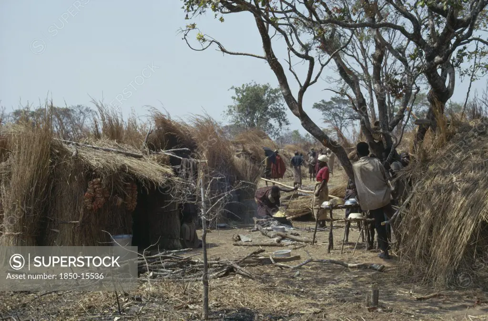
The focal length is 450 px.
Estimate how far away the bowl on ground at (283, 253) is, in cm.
745.3
